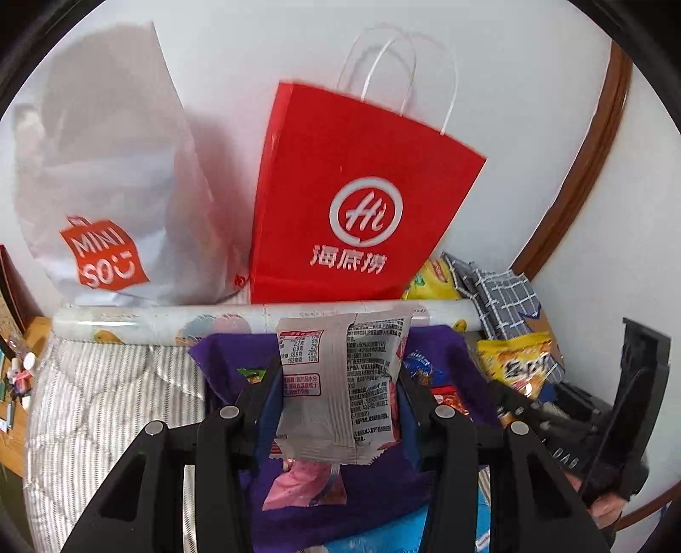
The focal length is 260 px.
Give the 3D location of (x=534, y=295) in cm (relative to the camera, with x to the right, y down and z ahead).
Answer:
(48.2, 0.0, 50.0)

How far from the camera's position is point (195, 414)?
0.208m

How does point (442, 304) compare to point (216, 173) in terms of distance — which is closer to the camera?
point (216, 173)

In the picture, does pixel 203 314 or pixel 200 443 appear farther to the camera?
pixel 203 314

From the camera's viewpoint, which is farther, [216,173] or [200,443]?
[216,173]

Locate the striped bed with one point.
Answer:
(97,404)

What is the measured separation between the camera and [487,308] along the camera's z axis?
1.293 ft

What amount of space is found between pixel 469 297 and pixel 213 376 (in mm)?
430

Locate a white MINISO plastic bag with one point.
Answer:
(106, 192)

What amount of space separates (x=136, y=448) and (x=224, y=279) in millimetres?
274

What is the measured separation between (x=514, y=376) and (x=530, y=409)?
0.119ft

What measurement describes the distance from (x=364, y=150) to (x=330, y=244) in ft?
0.373

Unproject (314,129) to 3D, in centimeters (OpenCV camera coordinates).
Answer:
(-1.8, -14.6, 19.6)

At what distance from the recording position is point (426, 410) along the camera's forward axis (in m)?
0.078

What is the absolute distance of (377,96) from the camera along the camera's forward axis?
25.9 cm

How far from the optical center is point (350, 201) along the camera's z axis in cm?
26.0

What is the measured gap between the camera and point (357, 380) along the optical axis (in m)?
0.102

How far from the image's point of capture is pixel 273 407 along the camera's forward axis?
0.089 metres

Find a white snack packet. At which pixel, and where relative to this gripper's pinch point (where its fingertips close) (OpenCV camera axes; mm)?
[341, 383], offset (2, 1, -28)

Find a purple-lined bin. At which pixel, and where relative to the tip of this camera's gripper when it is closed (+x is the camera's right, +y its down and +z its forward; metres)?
(221, 366), offset (-0.111, 0.034, 0.100)

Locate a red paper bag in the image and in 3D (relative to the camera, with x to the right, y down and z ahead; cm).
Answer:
[362,213], at (2.9, -8.9, 27.3)

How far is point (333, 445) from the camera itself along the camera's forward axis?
4.10 inches
